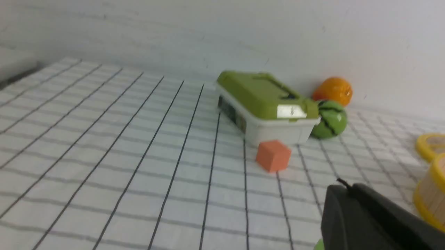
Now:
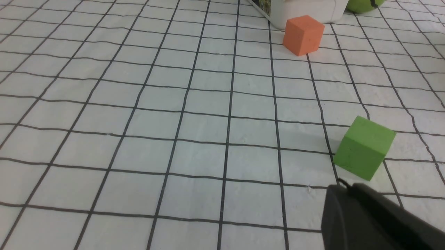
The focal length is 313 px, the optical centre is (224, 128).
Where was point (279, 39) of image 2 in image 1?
[253, 155]
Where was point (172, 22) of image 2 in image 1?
[158, 133]
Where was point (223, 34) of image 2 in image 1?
[203, 147]
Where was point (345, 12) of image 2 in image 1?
[310, 137]
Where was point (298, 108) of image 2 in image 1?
[268, 223]
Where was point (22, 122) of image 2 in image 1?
[2, 219]
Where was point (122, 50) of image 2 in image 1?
[107, 156]
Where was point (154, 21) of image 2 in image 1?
[141, 131]
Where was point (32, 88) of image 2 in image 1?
[16, 186]
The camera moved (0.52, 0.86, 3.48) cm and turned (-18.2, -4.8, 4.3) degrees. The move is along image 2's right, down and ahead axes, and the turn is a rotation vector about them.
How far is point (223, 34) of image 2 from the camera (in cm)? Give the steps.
In image 1: (203, 147)
Lens distortion: small
Corrected for the turn = (203, 147) rotated by (18.2, 4.8, -4.3) degrees = (227, 46)
Parallax in y = 46 - 34 = 12 px
Pixels from centre = 46 - 128 = -82 px
Depth = (focal length · move down - pixels from centre · move ahead) / parallax = (313 · 0.86 - (-82) · 3.48) / 12 = (269.18 - (-285.36)) / 12 = 554.54 / 12 = 46.2 cm
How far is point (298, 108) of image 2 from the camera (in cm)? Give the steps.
In image 1: (268, 223)
Lens distortion: small
Corrected for the turn = (268, 223) rotated by (18.2, 4.8, -4.3) degrees = (296, 117)
Parallax in y = 117 - 108 = 9 px, too small to triangulate
Estimated depth ≈ 34.5 cm
